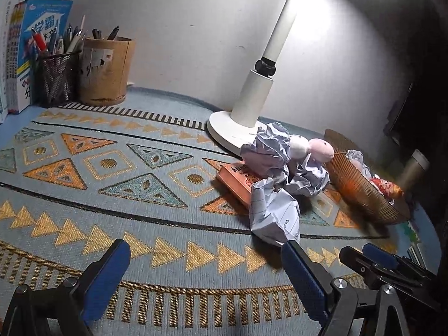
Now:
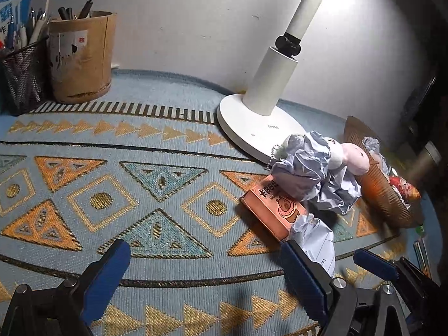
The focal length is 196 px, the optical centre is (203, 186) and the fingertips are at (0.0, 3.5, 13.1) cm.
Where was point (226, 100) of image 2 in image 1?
[216, 114]
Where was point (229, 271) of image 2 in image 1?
[200, 221]
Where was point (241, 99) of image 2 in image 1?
[229, 115]
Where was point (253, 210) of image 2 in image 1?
[225, 182]
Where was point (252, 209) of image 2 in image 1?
[225, 181]
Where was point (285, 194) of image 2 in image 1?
[254, 173]
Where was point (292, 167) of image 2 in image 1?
[255, 147]
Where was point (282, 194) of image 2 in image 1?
[251, 173]
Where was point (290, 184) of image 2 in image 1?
[256, 163]
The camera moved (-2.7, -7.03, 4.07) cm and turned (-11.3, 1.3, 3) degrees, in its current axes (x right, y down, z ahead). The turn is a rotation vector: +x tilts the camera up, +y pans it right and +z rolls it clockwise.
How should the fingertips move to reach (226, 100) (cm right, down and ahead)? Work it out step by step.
In image 1: (216, 114)
Lens distortion: small
Without the rotation = (216, 114) rotated by (11.3, -1.3, -3) degrees = (207, 66)
Parallax in y = 66 - 100 = -34 px
Pixels from centre = 66 - 186 = -120 px
Depth = (focal length * move down - pixels from centre * move ahead) / parallax = (196 * (-7.03) - (-120) * 4.07) / (-34) = (-1377.88 - (-488.4)) / (-34) = -889.48 / (-34) = 26.2 cm
Right of the camera: about 3.3 cm
Down from the camera: about -12.5 cm
From the fingertips = (right, down, depth) - fingertips = (3.3, -12.5, 26.2) - (0.0, 3.5, 13.1) = (3.3, -16.0, 13.1) cm
Would closing now pinch that exact spot? no
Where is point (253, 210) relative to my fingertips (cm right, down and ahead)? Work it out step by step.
In image 1: (225, 182)
Lens distortion: small
Without the rotation = (225, 182) rotated by (11.3, -1.3, -3) degrees = (220, 142)
Parallax in y = 142 - 210 = -68 px
Pixels from centre = 142 - 186 = -44 px
Depth = (focal length * move down - pixels from centre * move ahead) / parallax = (196 * (-7.03) - (-44) * 4.07) / (-68) = (-1377.88 - (-179.08)) / (-68) = -1198.8 / (-68) = 17.6 cm
Right of the camera = (x - centre x) * depth / focal length = (253 - 203) * 17.6 / 196 = 4.5 cm
Down from the camera = (y - centre y) * depth / focal length = (210 - 186) * 17.6 / 196 = 2.2 cm
From the fingertips = (right, down, depth) - fingertips = (4.5, 2.2, 17.6) - (0.0, 3.5, 13.1) = (4.5, -1.3, 4.5) cm
Would closing now pinch that exact spot? no
